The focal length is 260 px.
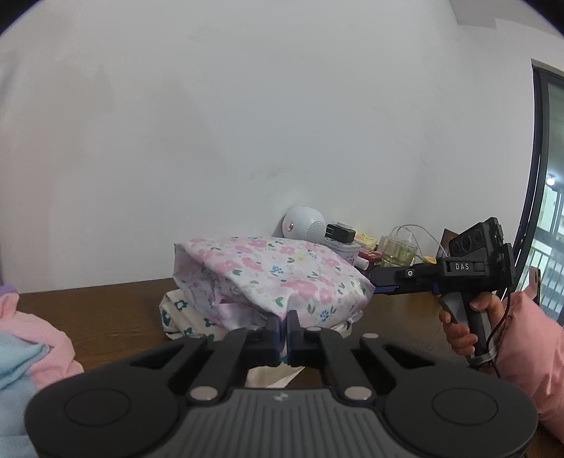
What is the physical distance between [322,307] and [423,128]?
1.088 metres

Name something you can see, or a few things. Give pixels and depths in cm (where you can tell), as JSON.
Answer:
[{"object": "brown wooden table", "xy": [106, 317], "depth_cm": 23.6}, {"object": "folded pink floral garment", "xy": [275, 271], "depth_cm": 20.4}, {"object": "glass jar", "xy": [398, 252]}]

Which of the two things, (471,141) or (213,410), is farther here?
(471,141)

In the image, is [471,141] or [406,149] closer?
[406,149]

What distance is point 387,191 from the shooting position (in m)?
0.839

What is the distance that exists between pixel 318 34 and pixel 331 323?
1.803 feet

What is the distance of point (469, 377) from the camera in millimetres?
53

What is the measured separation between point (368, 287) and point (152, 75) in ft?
1.218

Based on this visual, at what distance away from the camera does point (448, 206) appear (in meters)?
1.255

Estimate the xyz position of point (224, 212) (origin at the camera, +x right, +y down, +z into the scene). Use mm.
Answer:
(-96, -69, 420)

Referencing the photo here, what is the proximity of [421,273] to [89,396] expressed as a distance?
27.9 centimetres

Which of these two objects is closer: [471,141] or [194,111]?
[194,111]

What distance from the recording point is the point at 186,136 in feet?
1.064

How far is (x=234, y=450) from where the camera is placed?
0.038 meters

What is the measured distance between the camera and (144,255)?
1.126 feet

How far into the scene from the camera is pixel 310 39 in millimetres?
391

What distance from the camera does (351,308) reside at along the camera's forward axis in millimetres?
234

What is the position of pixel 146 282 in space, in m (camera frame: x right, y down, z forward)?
(-0.194, 0.040, 0.335)
